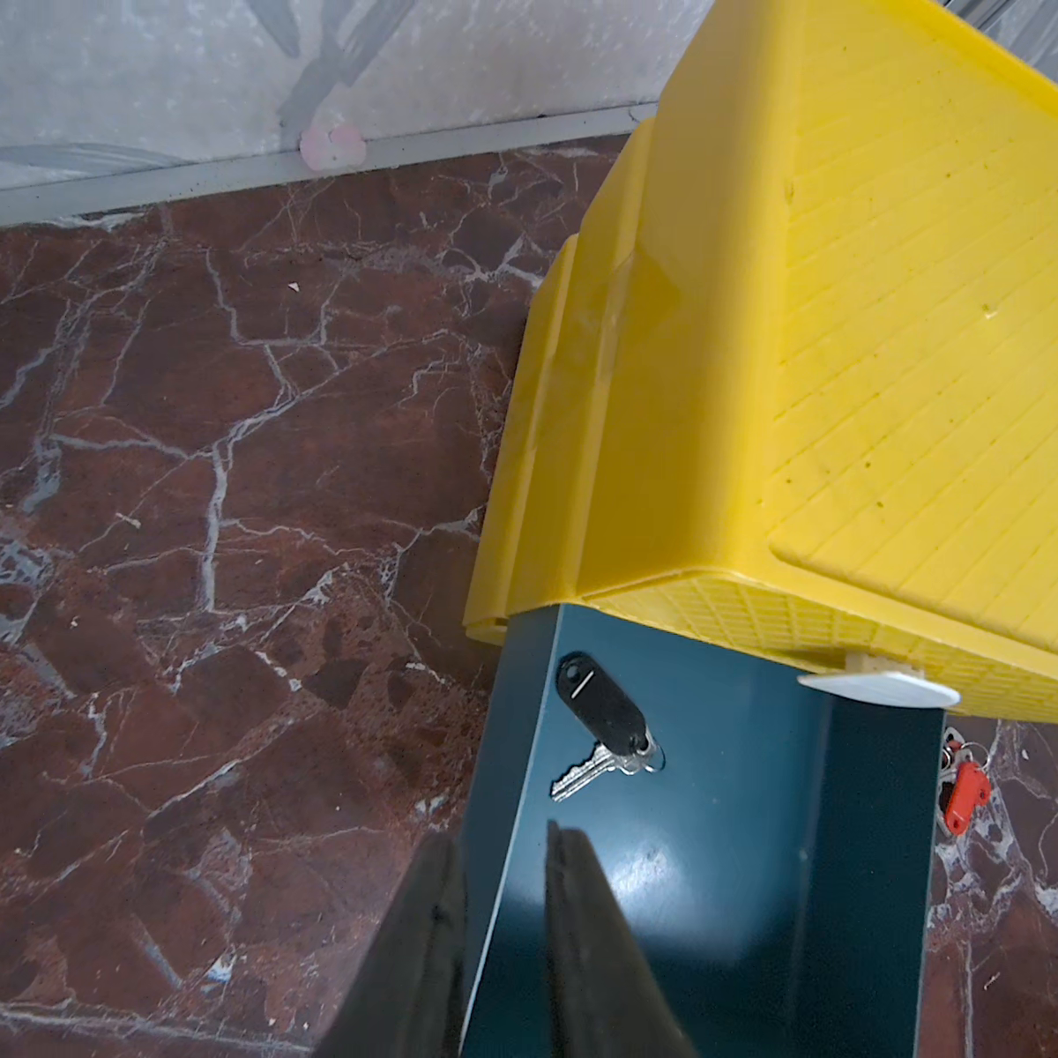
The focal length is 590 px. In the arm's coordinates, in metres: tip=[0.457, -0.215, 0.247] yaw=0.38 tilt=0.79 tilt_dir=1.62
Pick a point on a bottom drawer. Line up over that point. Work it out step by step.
Bottom drawer: pixel (763, 850)
Where the gripper would land: (363, 749)
Error right in the image ≈ 0.183 m
Error up in the image ≈ -0.042 m
Image right, in the arm's axes = (cos(yaw), sin(yaw)) = (cos(0.38), sin(0.38)) = (0.929, 0.371)
Image up, in the arm's axes = (-sin(yaw), cos(yaw)) = (-0.371, 0.929)
Move = error right × image right + error up × image up = 0.183 × (0.929, 0.371) + (-0.042) × (-0.371, 0.929) = (0.186, 0.029) m
Goal = tip + move = (0.457, -0.215) + (0.186, 0.029) = (0.643, -0.186) m
Length of the move = √(0.186² + 0.029²) = 0.188 m
Lined up before moving (within 0.02 m)? 0.188 ≥ 0.02, so no
